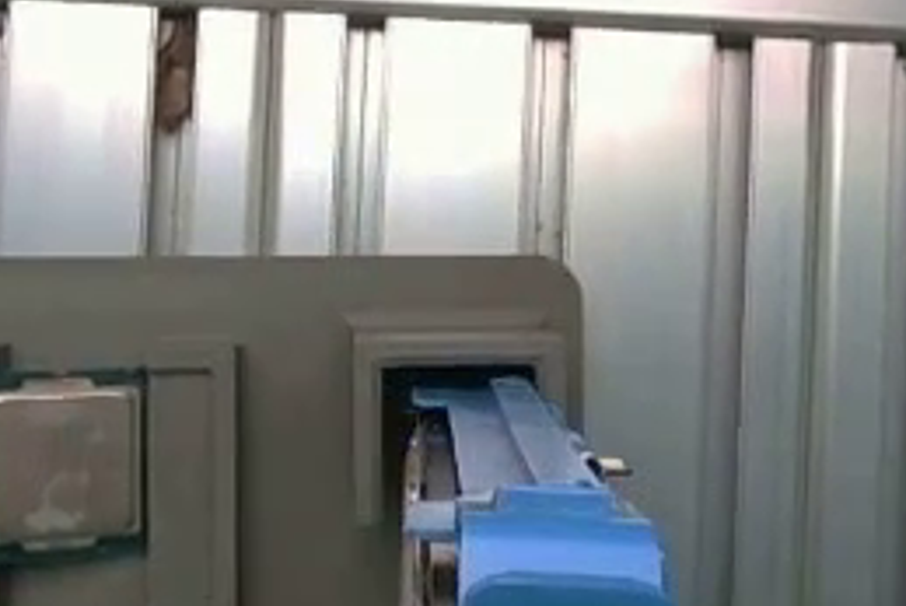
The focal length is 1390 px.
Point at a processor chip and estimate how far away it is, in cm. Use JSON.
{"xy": [54, 439], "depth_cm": 27.4}
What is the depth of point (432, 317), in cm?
28.7
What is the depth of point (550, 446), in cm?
18.5
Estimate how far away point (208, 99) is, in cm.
29.6
